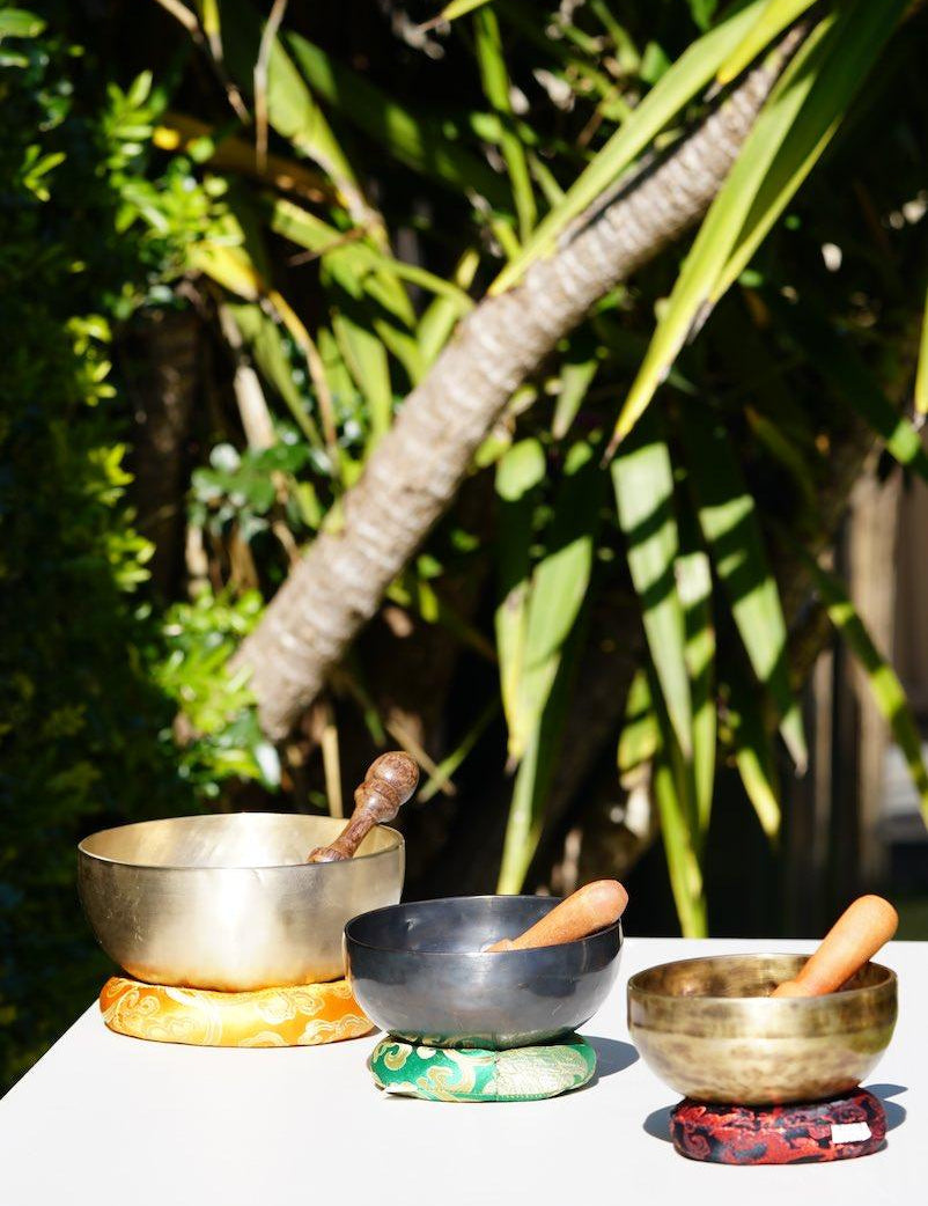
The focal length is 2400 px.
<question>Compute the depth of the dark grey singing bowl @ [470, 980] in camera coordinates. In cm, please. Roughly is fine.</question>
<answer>Close to 129 centimeters.</answer>
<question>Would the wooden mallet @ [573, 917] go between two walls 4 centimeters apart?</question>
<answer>Yep</answer>
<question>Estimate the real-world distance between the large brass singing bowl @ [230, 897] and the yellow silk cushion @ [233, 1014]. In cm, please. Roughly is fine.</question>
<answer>Looks like 7 centimeters.</answer>
